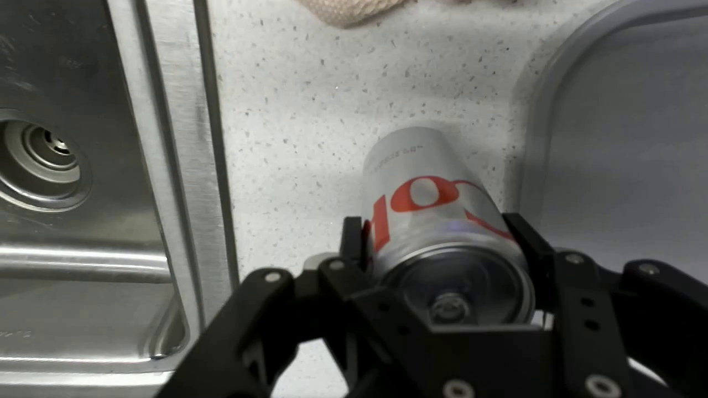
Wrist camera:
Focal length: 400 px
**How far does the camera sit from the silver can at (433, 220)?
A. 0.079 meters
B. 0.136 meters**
B

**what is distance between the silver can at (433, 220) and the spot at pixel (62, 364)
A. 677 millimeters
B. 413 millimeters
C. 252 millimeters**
B

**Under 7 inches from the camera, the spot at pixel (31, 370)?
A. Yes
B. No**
B

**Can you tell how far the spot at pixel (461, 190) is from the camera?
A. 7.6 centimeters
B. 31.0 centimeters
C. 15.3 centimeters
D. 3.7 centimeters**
C

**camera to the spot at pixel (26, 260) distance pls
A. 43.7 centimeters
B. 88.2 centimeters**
A

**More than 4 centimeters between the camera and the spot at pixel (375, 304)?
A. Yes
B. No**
A

